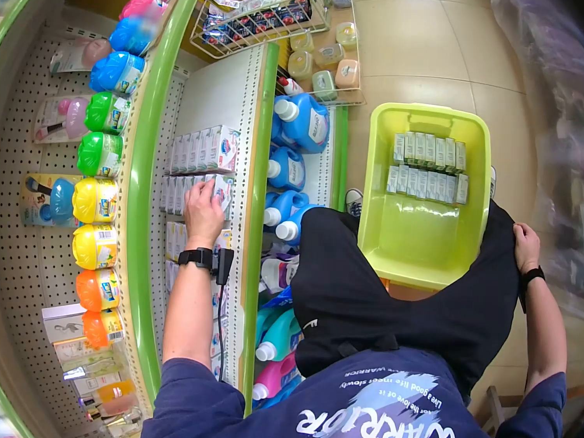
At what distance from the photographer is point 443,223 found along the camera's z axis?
77.5 cm

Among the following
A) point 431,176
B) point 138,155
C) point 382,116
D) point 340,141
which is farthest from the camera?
point 340,141

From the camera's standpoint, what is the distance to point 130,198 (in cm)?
26.2

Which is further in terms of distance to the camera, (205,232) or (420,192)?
(420,192)

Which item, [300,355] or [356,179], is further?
[356,179]

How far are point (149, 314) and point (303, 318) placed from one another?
0.29m

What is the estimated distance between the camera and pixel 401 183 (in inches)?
30.99

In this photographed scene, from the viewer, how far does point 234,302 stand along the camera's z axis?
53.4 centimetres

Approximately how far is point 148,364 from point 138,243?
209 mm

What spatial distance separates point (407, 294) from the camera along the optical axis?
0.58m

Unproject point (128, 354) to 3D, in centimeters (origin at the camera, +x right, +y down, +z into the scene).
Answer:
(-28.4, 23.7, 29.6)

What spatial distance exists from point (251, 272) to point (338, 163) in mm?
523

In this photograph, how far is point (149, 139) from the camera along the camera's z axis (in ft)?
0.89

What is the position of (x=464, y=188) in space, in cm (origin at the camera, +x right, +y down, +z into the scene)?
(56.3, -10.3, 62.3)

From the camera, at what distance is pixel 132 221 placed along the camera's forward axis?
0.872 feet

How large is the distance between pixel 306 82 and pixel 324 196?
46.5cm

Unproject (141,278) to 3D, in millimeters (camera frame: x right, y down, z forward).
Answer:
(-205, 80, 271)

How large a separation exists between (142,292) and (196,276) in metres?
0.11

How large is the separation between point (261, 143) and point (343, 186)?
1.410 feet

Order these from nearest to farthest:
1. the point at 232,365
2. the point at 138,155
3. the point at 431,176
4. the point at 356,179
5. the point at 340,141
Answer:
the point at 138,155
the point at 232,365
the point at 431,176
the point at 340,141
the point at 356,179

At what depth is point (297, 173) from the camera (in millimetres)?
812

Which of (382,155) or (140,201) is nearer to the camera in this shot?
(140,201)

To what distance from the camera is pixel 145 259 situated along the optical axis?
0.28 m
